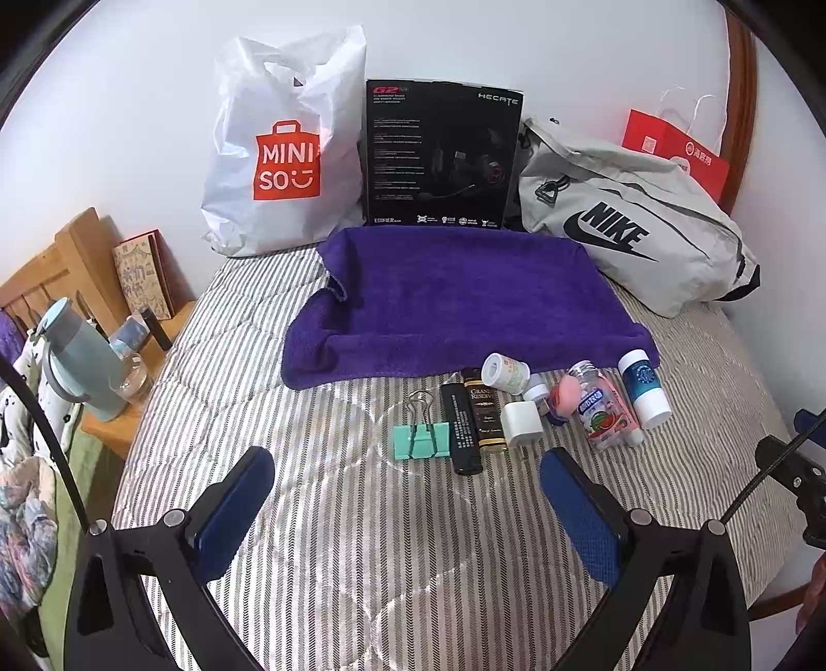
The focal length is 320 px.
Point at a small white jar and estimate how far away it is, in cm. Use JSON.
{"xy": [506, 372], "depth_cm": 24.5}
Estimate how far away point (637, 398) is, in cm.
24.1
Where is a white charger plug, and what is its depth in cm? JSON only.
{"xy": [522, 424], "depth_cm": 22.5}
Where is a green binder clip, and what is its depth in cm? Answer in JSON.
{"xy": [419, 439], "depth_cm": 23.0}
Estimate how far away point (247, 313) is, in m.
0.337
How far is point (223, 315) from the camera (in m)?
0.333
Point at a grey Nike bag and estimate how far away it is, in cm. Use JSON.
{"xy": [629, 227], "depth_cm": 32.2}
